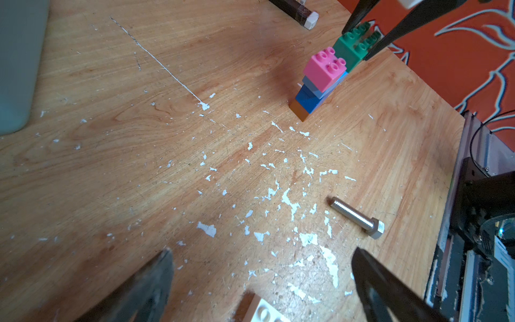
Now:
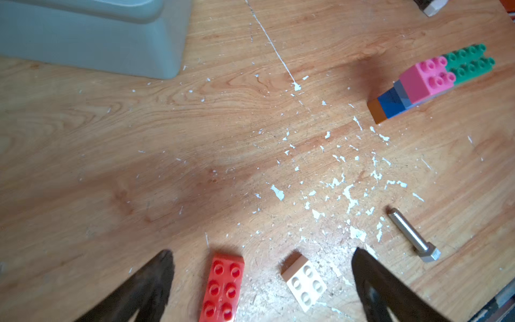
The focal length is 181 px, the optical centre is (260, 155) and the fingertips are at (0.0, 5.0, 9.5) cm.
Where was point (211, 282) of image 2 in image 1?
out of view
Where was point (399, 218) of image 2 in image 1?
[341, 205]
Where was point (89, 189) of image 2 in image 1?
out of view
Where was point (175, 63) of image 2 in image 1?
[18, 112]
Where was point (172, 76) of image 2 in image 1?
[15, 128]
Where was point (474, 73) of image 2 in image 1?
[358, 54]
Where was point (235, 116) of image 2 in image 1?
[131, 155]
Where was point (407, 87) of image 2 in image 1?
[313, 79]
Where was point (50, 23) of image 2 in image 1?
out of view
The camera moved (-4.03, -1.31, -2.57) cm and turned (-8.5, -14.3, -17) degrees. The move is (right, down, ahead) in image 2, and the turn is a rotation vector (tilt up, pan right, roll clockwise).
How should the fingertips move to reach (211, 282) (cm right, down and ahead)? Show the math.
In image 1: out of view, so can't triangulate
Depth ~ 17.1 cm
Right of the camera ~ -4.7 cm
Down from the camera ~ 11.3 cm
Offset = (right, down, depth) - fingertips = (-4.7, 11.3, 17.1) - (0.0, 5.0, 9.5) = (-4.7, 6.3, 7.6) cm
Between the fingers? no
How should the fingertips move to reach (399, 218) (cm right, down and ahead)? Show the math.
In image 1: (341, 205)
Lens distortion: small
Without the rotation = (341, 205) rotated by (8.5, 14.3, 17) degrees = (380, 213)
Parallax in x = 380 - 399 = -19 px
Pixels from centre = 380 - 260 = 120 px
Depth = (focal length * move right - pixels from centre * move ahead) / parallax = (181 * (-4.03) - 120 * (-2.57)) / (-19) = (-729.43 - (-308.4)) / (-19) = -421.03 / (-19) = 22.2 cm
Right of the camera ~ 17.1 cm
Down from the camera ~ 7.2 cm
Offset = (right, down, depth) - fingertips = (17.1, 7.2, 22.2) - (0.0, 5.0, 9.5) = (17.1, 2.2, 12.7) cm
Between the fingers? no
